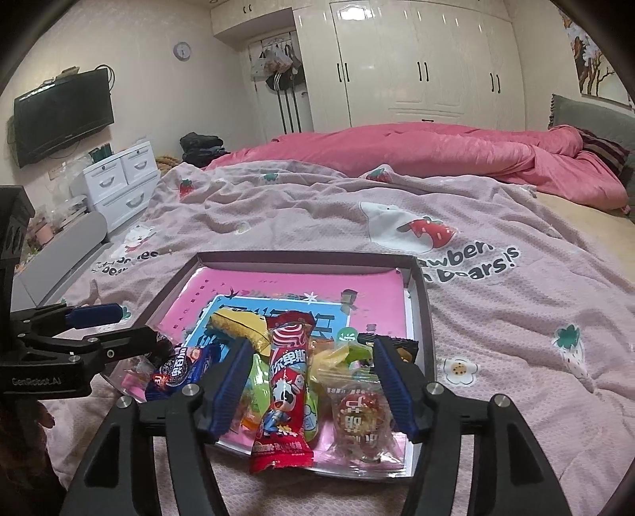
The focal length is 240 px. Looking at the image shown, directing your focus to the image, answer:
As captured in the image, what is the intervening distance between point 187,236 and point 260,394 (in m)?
0.369

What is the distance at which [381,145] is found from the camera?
590 millimetres

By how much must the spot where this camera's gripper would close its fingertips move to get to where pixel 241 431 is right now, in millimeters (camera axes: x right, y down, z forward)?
(-58, 83, 27)

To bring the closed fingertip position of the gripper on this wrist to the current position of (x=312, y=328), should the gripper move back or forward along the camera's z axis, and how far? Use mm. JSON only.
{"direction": "forward", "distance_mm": 48}

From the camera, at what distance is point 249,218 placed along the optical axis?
1.439 feet

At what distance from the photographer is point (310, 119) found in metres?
2.690

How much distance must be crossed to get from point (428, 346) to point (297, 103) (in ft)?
11.011

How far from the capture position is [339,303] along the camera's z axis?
25.8cm

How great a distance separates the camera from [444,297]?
0.235 metres

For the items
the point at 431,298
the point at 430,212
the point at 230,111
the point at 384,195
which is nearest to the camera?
the point at 431,298

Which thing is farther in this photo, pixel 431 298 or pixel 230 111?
pixel 230 111

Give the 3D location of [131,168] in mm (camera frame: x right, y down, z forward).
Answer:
(-1119, -665, 1066)

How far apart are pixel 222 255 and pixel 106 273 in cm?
28.3

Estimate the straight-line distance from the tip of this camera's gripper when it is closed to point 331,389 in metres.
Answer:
0.034

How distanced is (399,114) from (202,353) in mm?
2625

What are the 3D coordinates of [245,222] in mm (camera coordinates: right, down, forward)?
(-127, -101, 432)

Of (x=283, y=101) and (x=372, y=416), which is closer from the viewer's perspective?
(x=372, y=416)

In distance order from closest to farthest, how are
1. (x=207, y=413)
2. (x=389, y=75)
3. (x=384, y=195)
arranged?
(x=207, y=413), (x=384, y=195), (x=389, y=75)

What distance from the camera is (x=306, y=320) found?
0.178 meters

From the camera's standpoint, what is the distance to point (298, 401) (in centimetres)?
13.2

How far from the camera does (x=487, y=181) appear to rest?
0.396 metres

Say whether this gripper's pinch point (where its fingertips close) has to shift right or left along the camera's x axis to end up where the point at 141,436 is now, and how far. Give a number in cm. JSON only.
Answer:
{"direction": "left", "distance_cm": 5.7}

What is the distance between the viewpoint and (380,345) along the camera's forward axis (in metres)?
0.105

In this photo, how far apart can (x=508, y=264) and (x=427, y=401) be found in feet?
0.815

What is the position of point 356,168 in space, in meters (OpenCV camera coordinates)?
(0.109, -0.280, 0.576)

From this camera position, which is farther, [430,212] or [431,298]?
[430,212]

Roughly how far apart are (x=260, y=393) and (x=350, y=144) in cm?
67.8
